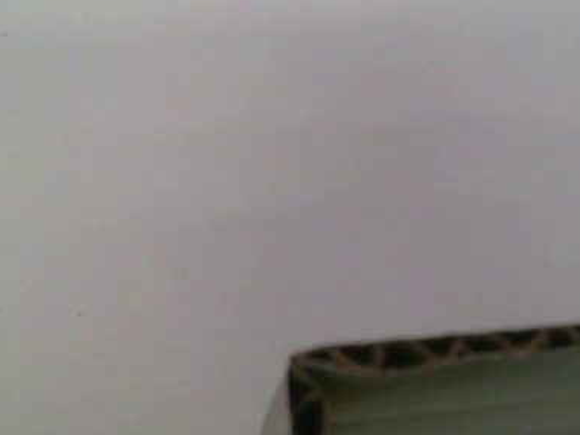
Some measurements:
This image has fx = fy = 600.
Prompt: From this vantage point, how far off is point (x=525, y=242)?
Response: around 26.2 centimetres

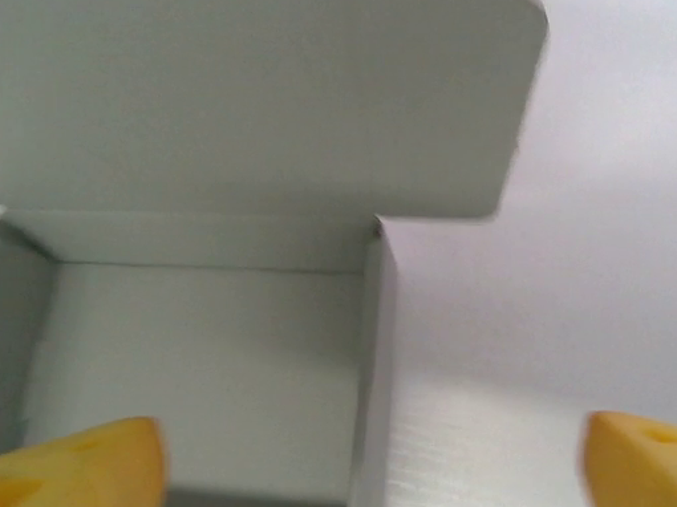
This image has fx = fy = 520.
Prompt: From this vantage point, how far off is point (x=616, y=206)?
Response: around 20.2 centimetres

